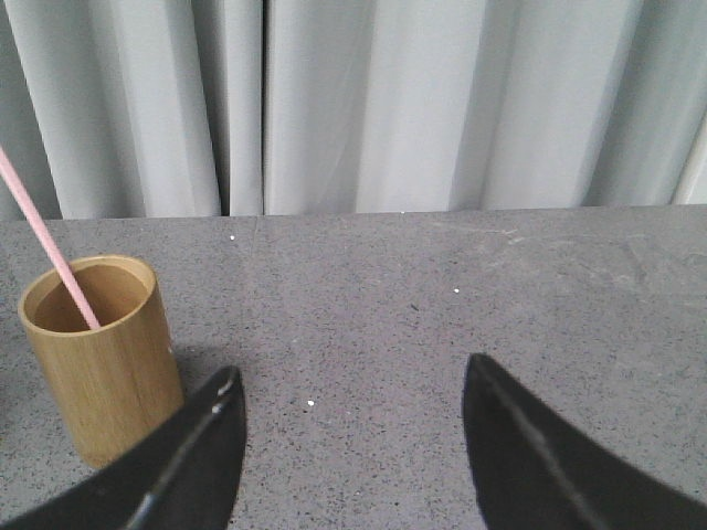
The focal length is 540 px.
Question: The chopstick at pixel <49, 248> is it farther from camera than the spot at <436, 137>?
Answer: No

Question: Is the spot at <476, 151> less than 10 in from the camera?
Answer: No

Question: Where along the depth axis is the spot at <253, 370>, counting from the camera in inches? Reply in plain English.
Answer: 18.1 in, roughly.

Question: The spot at <352, 267> — depth in inches? Reply in plain English.
Answer: Looks like 23.1 in.

Question: the depth at the spot at <187, 362> in inches? Reply in plain English.
Answer: 18.4 in.

Question: The spot at <475, 428> is how far from the camera in inches? Reply in plain English.
Answer: 4.1 in, roughly.

